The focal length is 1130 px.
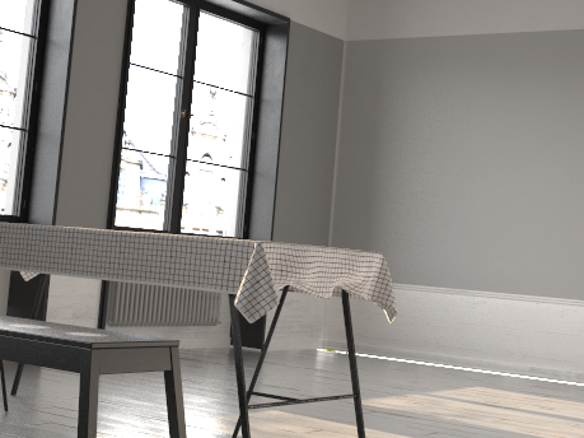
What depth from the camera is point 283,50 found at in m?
8.85

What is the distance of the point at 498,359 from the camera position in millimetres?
8623

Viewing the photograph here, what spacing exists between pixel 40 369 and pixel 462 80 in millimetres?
4263

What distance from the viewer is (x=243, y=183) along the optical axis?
29.2 feet

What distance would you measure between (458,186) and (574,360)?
5.30 feet

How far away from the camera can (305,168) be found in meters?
9.21

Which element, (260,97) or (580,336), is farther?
(260,97)

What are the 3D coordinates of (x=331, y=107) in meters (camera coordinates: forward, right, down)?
(9.49, 0.33, -0.94)

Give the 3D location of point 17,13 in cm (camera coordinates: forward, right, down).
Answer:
(4639, -1142, -854)

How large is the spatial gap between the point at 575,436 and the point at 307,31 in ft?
15.3

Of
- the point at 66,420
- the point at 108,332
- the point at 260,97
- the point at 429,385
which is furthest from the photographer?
the point at 260,97

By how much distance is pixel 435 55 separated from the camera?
9.11 m

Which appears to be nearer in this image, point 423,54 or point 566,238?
point 566,238

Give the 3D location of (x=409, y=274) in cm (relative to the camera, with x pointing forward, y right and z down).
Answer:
(911, 94, 44)

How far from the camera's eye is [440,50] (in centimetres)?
909

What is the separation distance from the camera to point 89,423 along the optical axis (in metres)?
3.18

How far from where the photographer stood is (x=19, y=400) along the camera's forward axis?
5155 millimetres

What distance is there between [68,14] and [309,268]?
3732mm

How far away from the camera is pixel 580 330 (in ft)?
27.1

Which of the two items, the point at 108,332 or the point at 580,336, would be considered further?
the point at 580,336

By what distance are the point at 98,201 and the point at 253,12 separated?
7.18 feet

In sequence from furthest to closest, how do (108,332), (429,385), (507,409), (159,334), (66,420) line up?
1. (159,334)
2. (429,385)
3. (507,409)
4. (66,420)
5. (108,332)

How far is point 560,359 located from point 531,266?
2.35 feet
